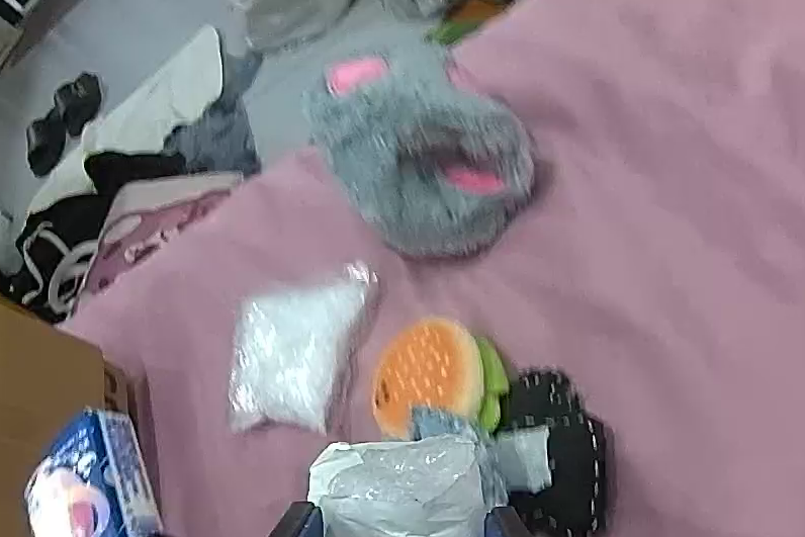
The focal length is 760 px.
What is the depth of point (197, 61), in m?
1.48
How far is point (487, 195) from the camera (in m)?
0.30
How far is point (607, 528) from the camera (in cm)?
23.9
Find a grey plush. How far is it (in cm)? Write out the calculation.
Location: (428, 158)
Endpoints: (351, 61), (498, 238)
Span in pixels = sqrt((498 - 351)^2 + (238 - 61)^2) = 230 px
Real span: about 9.6 cm
Distance = focal length * real span / span in pixels = 760 * 9.6 / 230 = 31.7 cm
